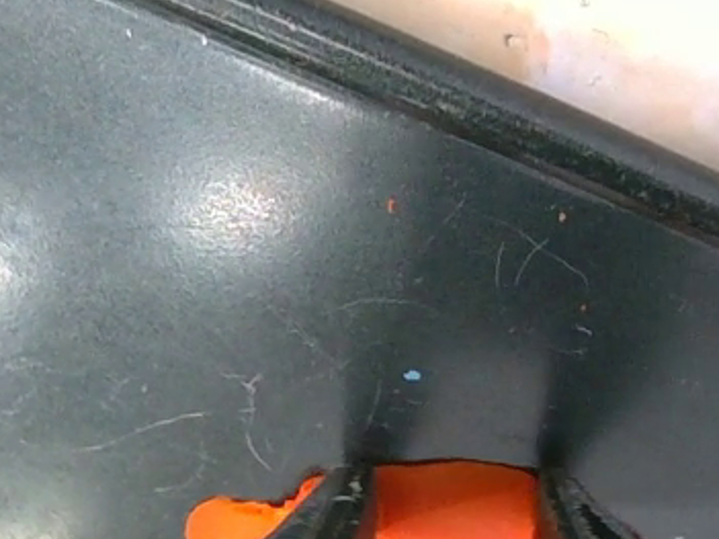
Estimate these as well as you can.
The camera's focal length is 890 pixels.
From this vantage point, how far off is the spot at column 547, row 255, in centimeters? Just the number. 12.5
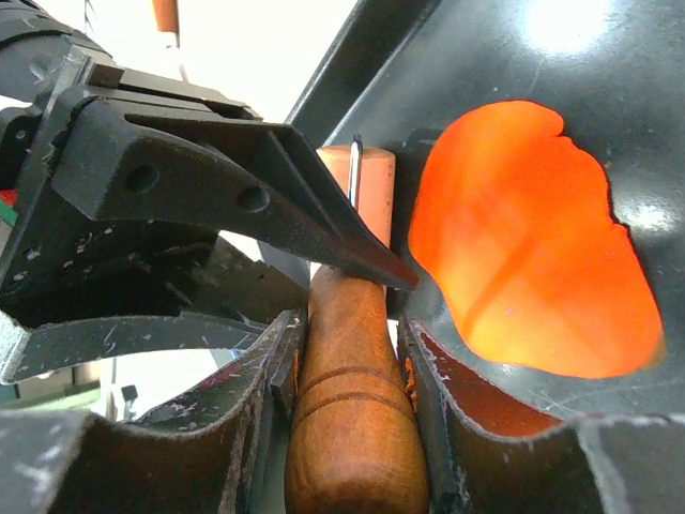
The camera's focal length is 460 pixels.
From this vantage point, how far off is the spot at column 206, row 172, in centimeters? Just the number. 11.3
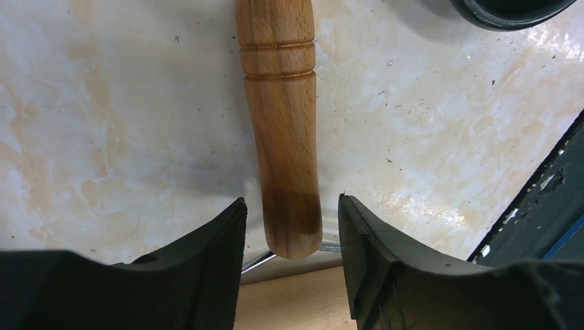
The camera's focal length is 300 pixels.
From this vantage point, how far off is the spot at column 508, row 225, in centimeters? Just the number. 21.3
